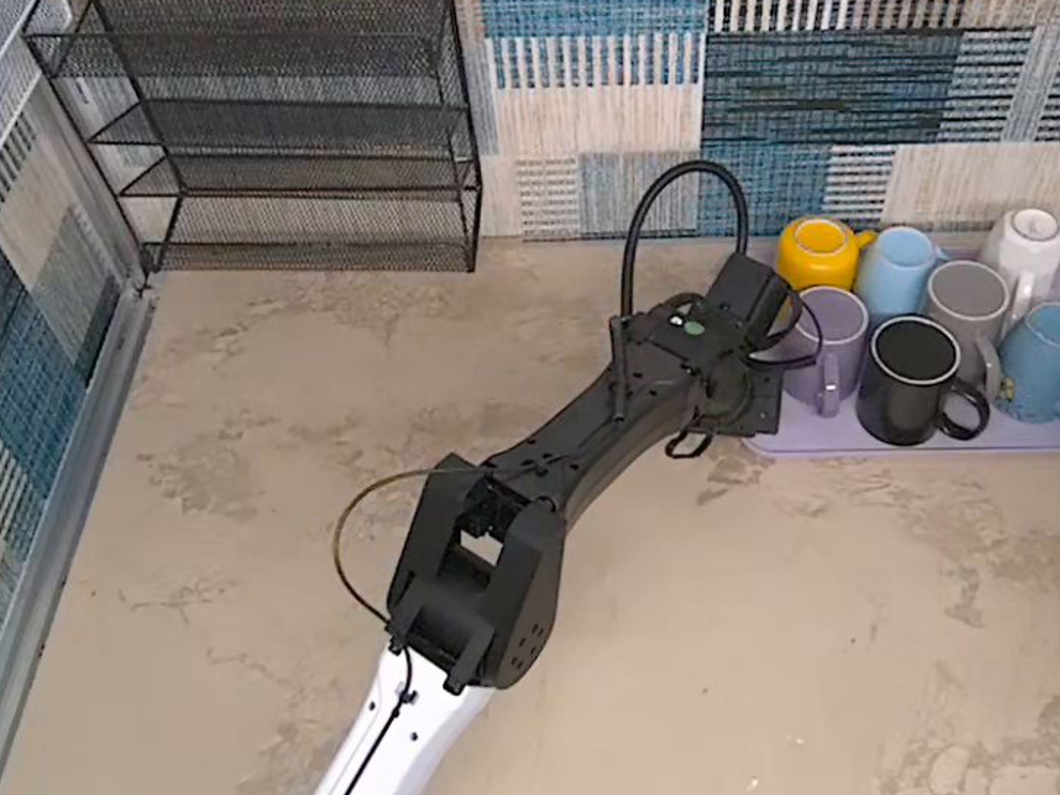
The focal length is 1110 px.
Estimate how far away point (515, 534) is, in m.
0.659
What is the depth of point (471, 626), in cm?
67.7
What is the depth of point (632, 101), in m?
1.133
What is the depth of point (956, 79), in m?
1.127
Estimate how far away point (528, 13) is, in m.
1.055
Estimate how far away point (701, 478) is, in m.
1.045
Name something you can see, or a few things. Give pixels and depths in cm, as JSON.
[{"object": "grey ceramic mug", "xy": [973, 297], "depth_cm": 103.9}, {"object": "blue floral dotted mug", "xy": [1046, 377], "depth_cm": 103.1}, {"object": "lavender plastic tray", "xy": [797, 431], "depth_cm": 107.9}, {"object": "lavender ceramic mug", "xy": [825, 382], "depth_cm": 103.3}, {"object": "yellow round mug", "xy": [812, 252], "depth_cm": 109.6}, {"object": "black ceramic mug", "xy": [908, 377], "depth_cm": 98.8}]
